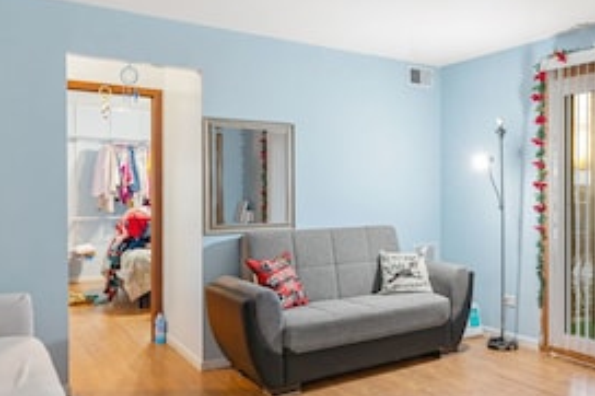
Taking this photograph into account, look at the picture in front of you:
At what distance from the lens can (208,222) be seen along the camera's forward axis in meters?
4.71

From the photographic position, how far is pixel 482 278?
199 inches

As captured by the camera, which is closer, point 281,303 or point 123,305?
point 281,303

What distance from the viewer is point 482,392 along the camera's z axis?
11.9 ft

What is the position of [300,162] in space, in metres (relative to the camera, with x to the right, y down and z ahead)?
(0.08, -0.29, 4.99)

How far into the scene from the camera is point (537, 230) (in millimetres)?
4452

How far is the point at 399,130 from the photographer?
536 cm

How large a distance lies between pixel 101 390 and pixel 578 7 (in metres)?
4.13

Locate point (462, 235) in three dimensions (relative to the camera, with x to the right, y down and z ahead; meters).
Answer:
(1.57, 0.35, 5.25)

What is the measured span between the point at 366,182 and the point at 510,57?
1687 millimetres

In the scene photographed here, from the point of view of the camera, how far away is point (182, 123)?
16.8 feet

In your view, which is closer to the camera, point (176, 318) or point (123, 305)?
point (176, 318)

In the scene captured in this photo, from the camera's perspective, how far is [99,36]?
4389 mm

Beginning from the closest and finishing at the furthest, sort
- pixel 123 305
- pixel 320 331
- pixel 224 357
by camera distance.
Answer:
1. pixel 320 331
2. pixel 224 357
3. pixel 123 305

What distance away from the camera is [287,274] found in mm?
4436

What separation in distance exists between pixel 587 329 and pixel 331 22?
3018 mm

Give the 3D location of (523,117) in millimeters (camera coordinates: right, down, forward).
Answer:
(1906, -687, 4557)

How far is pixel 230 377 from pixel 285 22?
2.62m

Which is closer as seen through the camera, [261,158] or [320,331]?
[320,331]

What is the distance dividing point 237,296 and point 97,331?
9.14 feet

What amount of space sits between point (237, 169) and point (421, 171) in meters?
1.75

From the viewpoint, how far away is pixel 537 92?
14.3 ft

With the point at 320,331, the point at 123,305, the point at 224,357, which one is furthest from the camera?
the point at 123,305
